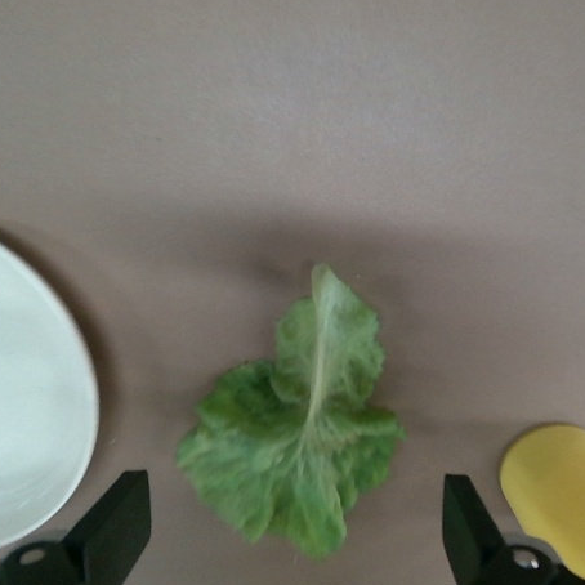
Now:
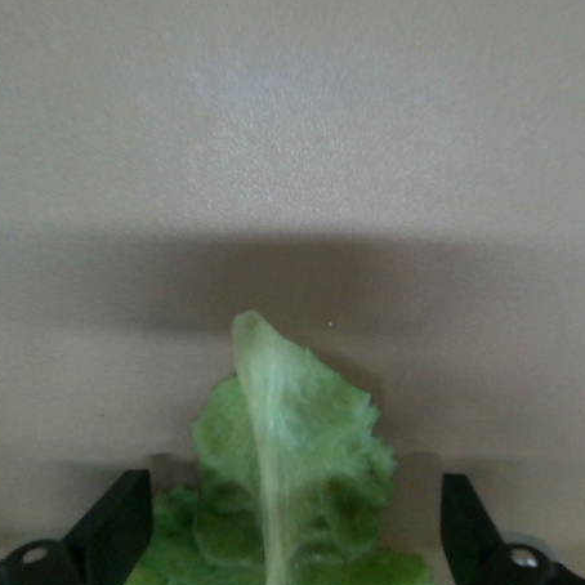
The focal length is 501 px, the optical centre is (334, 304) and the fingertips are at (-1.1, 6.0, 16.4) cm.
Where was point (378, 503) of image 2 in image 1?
[373, 376]
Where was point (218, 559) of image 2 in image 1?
[284, 396]
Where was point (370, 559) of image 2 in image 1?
[365, 410]
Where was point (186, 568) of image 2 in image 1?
[261, 404]
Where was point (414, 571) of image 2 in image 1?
[388, 417]
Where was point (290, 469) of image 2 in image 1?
[332, 348]
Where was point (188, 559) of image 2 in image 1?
[262, 400]
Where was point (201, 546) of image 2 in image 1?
[275, 389]
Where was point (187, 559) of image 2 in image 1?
[262, 400]
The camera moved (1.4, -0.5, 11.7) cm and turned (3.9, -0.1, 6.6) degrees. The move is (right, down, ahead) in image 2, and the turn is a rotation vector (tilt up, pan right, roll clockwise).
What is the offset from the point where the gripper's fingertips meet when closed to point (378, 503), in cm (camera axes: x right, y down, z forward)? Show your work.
Same point in image 1: (373, 376)
Lens distortion: small
With the camera's turn undone = (373, 376) rotated by (-3.9, 0.1, -6.6) degrees = (384, 406)
Shift in y = 406 − 503 = -97 px
Pixels from centre = 406 − 304 = 102 px
Depth = (focal length × move down − pixels from centre × move ahead) ÷ shift = (501 × (-0.5) − 102 × 11.7) ÷ (-97) = (-250.5 − 1193.4) ÷ (-97) = -1443.9 ÷ (-97) = 14.9 cm
Right of the camera = (x − centre x) × depth ÷ focal length = (378 − 334) × 14.9 ÷ 501 = 1.3 cm
Down from the camera = (y − centre y) × depth ÷ focal length = (503 − 304) × 14.9 ÷ 501 = 5.9 cm
From the fingertips = (right, down, depth) − fingertips = (1.3, 5.9, 14.9) − (-1.1, 6.0, 16.4) = (2.4, -0.1, -1.5) cm
Is that point where the fingertips would close? maybe
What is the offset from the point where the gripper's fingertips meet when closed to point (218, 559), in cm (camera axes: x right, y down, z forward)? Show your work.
Same point in image 1: (284, 396)
Lens distortion: small
With the camera's turn undone = (284, 396) rotated by (-3.9, 0.1, -6.6) degrees = (297, 437)
Shift in y = 437 − 559 = -122 px
Pixels from centre = 437 − 304 = 133 px
Depth = (focal length × move down − pixels from centre × move ahead) ÷ shift = (501 × (-0.5) − 133 × 11.7) ÷ (-122) = (-250.5 − 1556.1) ÷ (-122) = -1806.6 ÷ (-122) = 14.8 cm
Right of the camera = (x − centre x) × depth ÷ focal length = (218 − 334) × 14.8 ÷ 501 = -3.4 cm
Down from the camera = (y − centre y) × depth ÷ focal length = (559 − 304) × 14.8 ÷ 501 = 7.5 cm
From the fingertips = (right, down, depth) − fingertips = (-3.4, 7.5, 14.8) − (-1.1, 6.0, 16.4) = (-2.3, 1.5, -1.6) cm
Is that point where the fingertips would close? maybe
